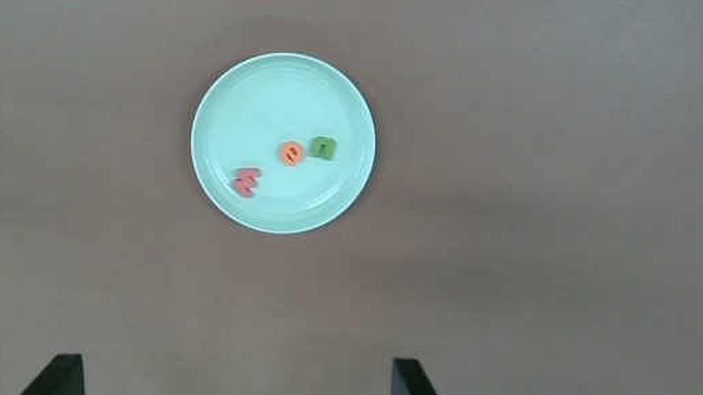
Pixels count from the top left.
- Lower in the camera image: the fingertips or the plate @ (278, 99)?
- the fingertips
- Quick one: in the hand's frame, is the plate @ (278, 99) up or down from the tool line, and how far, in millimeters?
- up 99 millimetres
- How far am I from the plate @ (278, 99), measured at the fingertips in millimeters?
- 433 millimetres
